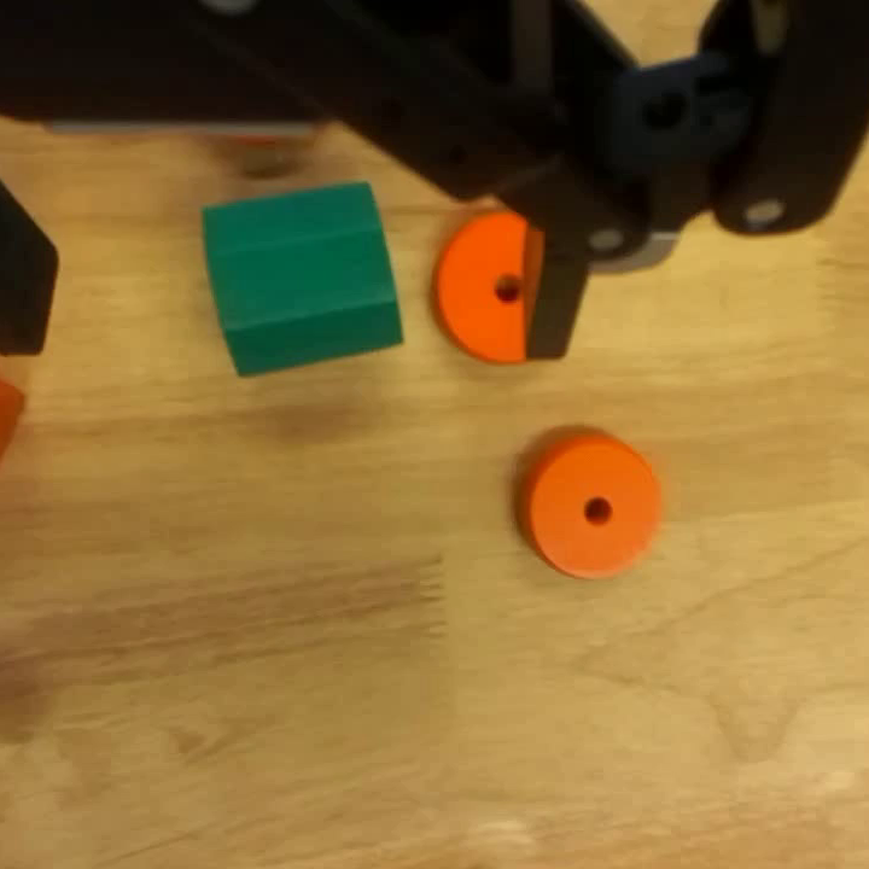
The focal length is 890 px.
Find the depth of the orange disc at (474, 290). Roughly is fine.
8 inches
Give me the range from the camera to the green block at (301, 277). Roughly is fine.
7 inches
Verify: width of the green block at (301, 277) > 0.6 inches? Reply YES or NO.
YES
